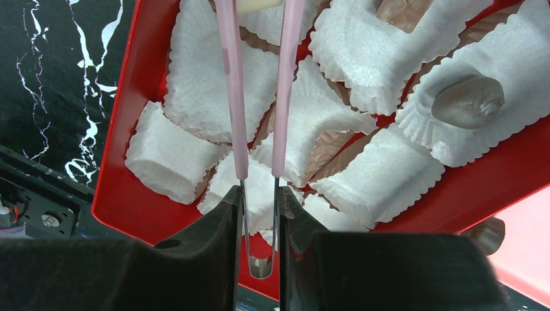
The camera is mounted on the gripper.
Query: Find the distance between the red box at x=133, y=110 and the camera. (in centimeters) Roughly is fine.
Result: ~17 cm
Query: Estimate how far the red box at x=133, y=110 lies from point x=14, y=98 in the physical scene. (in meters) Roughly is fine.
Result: ~0.14 m
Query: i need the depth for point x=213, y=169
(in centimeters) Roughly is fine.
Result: ~21 cm
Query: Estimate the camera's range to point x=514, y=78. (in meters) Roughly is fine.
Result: ~0.15 m
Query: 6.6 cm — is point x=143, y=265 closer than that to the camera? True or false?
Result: true
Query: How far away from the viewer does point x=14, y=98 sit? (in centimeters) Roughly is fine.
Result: ~23 cm
